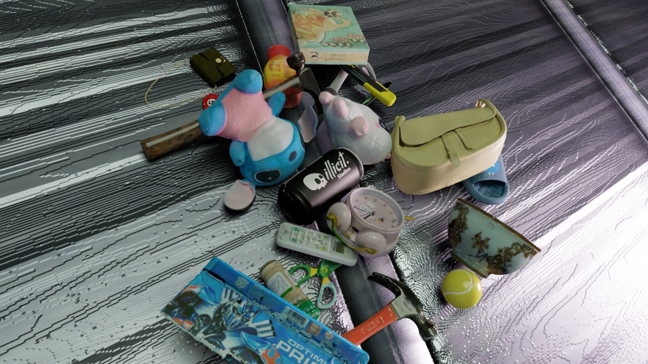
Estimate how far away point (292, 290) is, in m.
0.667
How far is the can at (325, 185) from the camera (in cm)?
79.0
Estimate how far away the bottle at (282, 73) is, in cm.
91.6
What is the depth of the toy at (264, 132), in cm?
76.5
